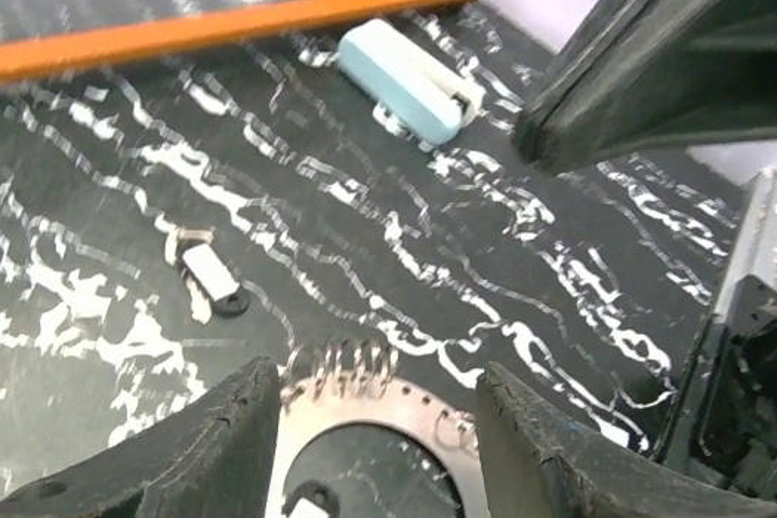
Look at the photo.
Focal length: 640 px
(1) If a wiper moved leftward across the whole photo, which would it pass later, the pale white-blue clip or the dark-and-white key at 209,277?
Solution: the dark-and-white key
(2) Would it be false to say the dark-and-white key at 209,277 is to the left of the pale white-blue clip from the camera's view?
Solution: no
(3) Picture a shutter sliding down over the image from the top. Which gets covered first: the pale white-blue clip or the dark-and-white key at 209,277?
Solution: the pale white-blue clip
